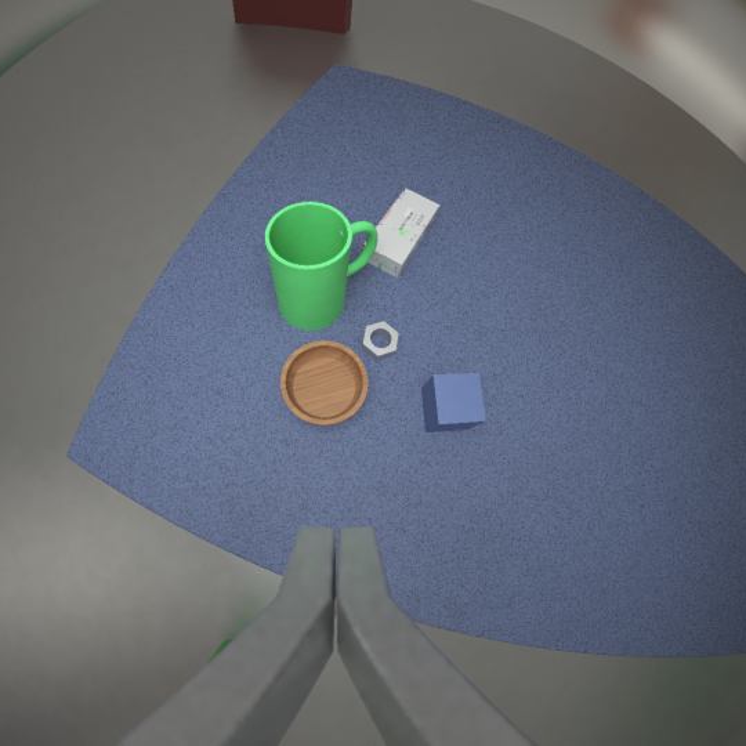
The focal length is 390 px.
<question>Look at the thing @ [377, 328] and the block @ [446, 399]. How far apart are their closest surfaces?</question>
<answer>about 4.2 centimetres</answer>
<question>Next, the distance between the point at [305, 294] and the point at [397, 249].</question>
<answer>about 13.0 centimetres</answer>
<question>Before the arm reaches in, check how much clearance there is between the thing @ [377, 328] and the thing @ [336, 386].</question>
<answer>about 1.4 centimetres</answer>
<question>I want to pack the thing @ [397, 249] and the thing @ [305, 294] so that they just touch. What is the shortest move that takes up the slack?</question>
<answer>about 1.8 centimetres</answer>
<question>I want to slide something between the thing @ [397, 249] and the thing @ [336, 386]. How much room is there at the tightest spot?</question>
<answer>about 10.7 centimetres</answer>
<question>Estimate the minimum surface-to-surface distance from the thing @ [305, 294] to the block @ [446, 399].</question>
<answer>about 10.9 centimetres</answer>
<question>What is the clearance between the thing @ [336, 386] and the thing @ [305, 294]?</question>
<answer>about 2.2 centimetres</answer>
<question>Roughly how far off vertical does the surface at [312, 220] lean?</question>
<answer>about 0 degrees</answer>
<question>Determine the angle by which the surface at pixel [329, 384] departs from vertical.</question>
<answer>about 90 degrees</answer>
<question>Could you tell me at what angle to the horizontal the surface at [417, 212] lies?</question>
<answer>about 0 degrees</answer>
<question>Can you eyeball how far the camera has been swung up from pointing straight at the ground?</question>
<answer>about 19 degrees</answer>
